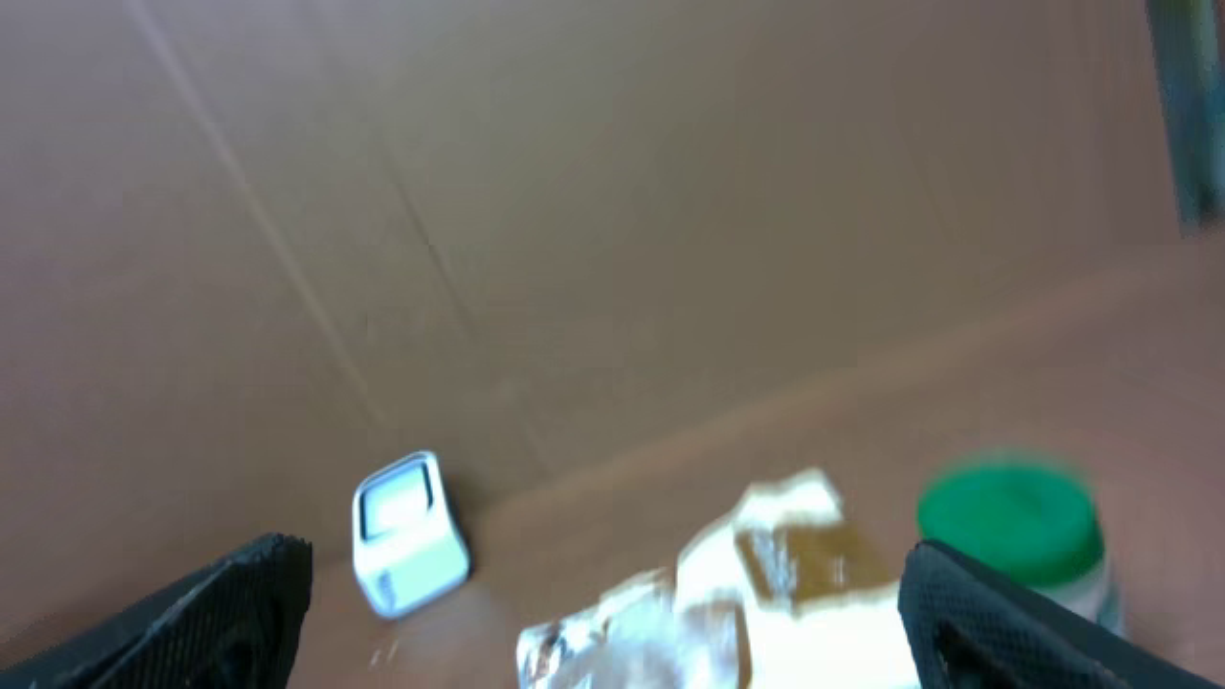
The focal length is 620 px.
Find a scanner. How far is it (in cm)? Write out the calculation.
Pixel: (406, 533)
Edges: (353, 553), (454, 518)
Size in the image = sqrt((454 - 353)^2 + (553 - 518)^2) = 107 px
Physical size ≈ 9.5 cm
Depth = focal length * physical size / size in the image = 620 * 9.5 / 107 = 55.0 cm
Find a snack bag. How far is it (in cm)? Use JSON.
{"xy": [718, 594], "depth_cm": 31.0}
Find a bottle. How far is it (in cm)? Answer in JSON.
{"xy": [1009, 527], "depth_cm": 24.2}
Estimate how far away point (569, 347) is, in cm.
62.5
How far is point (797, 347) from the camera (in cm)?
61.5
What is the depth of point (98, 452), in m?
0.690
